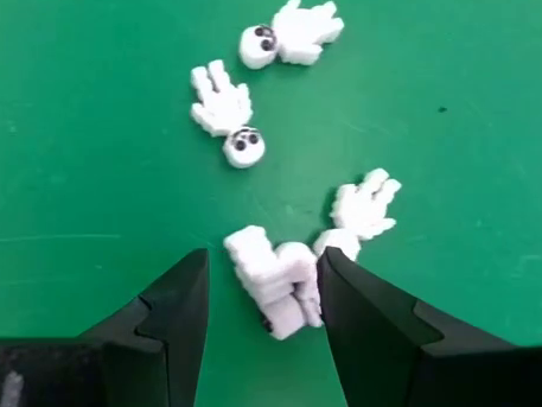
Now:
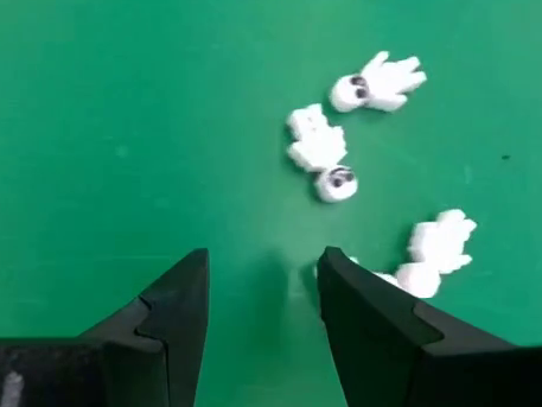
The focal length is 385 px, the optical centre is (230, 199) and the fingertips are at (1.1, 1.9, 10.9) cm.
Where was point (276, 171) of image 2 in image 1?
[186, 136]
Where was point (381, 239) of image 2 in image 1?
[303, 204]
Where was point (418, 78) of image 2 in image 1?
[336, 26]
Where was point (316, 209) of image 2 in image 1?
[227, 175]
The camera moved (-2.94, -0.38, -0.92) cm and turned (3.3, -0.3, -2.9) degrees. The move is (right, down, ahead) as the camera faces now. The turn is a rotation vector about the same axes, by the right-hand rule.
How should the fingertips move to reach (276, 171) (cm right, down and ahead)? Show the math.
In image 1: (186, 136)
Lens distortion: small
With the camera's turn undone = (186, 136) rotated by (-3.3, 0.3, 2.9) degrees = (191, 157)
Shift in x = 191 - 276 = -85 px
Pixels from centre = 191 - 230 = -39 px
Depth = (focal length · move right - pixels from centre · move ahead) / shift = (385 · (-2.94) - (-39) · (-0.92)) / (-85) = (-1131.9 - 35.88) / (-85) = -1167.78 / (-85) = 13.7 cm
Right of the camera = (x - centre x) · depth / focal length = (276 - 230) · 13.7 / 385 = 1.6 cm
Down from the camera = (y - centre y) · depth / focal length = (171 - 199) · 13.7 / 385 = -1.0 cm
Offset = (right, down, depth) - fingertips = (1.6, -1.0, 13.7) - (1.1, 1.9, 10.9) = (0.5, -2.9, 2.8) cm
Would closing now pinch that exact spot? no
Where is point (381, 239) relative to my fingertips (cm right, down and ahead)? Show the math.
In image 1: (303, 204)
Lens distortion: small
With the camera's turn undone = (303, 204) rotated by (-3.3, 0.3, 2.9) degrees = (304, 230)
Shift in x = 304 - 381 = -77 px
Pixels from centre = 304 - 230 = 74 px
Depth = (focal length · move right - pixels from centre · move ahead) / shift = (385 · (-2.94) - 74 · (-0.92)) / (-77) = (-1131.9 - (-68.08)) / (-77) = -1063.82 / (-77) = 13.8 cm
Right of the camera = (x - centre x) · depth / focal length = (381 - 230) · 13.8 / 385 = 5.4 cm
Down from the camera = (y - centre y) · depth / focal length = (239 - 199) · 13.8 / 385 = 1.4 cm
Offset = (right, down, depth) - fingertips = (5.4, 1.4, 13.8) - (1.1, 1.9, 10.9) = (4.3, -0.5, 2.9) cm
Would closing now pinch that exact spot? no
